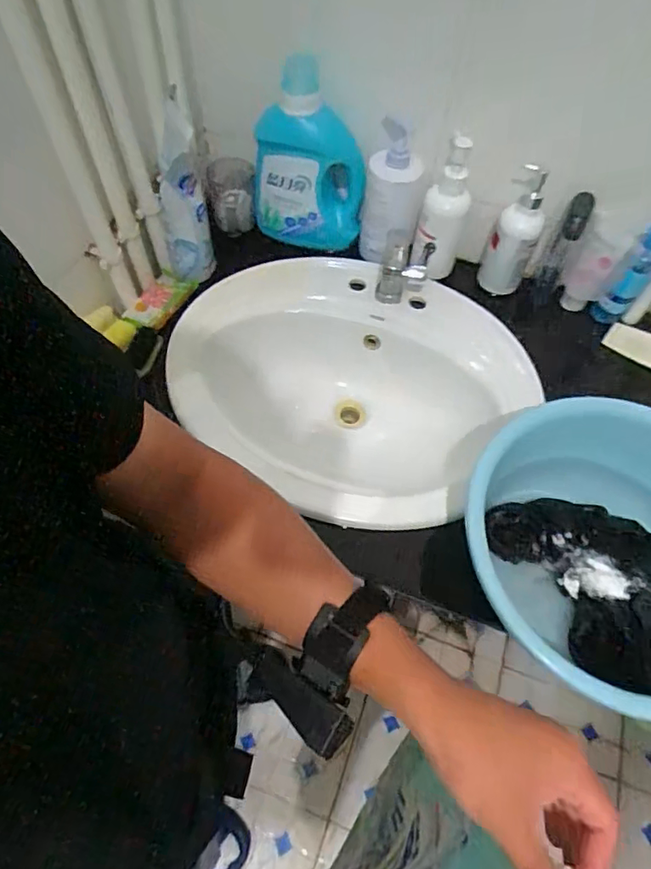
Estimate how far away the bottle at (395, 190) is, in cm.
83.9
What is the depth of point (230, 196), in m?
0.887
